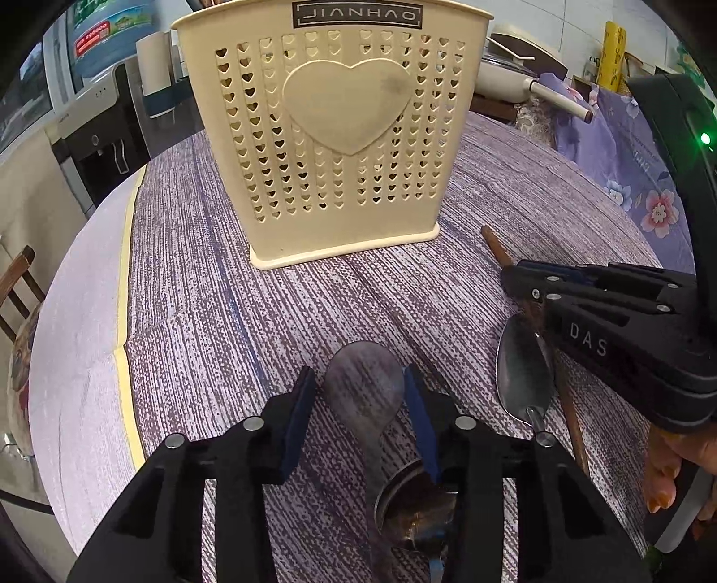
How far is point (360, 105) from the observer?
0.321 ft

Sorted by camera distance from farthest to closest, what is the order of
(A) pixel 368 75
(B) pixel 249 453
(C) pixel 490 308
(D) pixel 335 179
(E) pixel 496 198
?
(E) pixel 496 198
(C) pixel 490 308
(D) pixel 335 179
(A) pixel 368 75
(B) pixel 249 453

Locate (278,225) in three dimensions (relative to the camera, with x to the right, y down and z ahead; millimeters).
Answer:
(-45, -43, 146)

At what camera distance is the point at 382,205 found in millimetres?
153

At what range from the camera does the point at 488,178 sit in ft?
0.79

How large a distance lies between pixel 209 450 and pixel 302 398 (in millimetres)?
41

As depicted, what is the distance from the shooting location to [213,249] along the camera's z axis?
0.18 meters

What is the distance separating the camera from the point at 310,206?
143 mm

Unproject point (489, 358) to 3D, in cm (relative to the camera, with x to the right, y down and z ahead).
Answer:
(6.9, 3.0, 13.2)

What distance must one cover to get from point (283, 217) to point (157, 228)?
0.16 m

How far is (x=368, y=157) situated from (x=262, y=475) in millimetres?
139

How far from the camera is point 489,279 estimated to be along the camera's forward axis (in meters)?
0.16

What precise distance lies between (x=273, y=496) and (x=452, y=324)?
0.411 feet

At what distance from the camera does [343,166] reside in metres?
0.12

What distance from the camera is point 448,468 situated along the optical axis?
0.06m

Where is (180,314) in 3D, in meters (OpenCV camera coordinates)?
(-0.111, 0.008, 0.144)

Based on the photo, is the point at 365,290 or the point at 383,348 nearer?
the point at 383,348

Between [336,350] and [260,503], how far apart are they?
91 millimetres

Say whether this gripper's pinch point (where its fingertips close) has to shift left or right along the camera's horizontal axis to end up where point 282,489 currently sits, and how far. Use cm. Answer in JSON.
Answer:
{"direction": "left", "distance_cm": 3.3}

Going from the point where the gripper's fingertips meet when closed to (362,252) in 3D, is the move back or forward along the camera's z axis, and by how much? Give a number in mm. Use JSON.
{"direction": "forward", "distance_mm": 46}

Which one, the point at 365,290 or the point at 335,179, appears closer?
the point at 335,179

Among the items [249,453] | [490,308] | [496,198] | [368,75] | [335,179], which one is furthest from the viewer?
[496,198]

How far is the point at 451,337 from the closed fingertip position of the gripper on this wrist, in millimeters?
52

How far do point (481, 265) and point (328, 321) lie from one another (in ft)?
0.35

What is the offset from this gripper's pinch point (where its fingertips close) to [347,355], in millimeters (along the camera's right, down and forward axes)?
(-5, -8, 3)

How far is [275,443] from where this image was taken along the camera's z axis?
72 mm
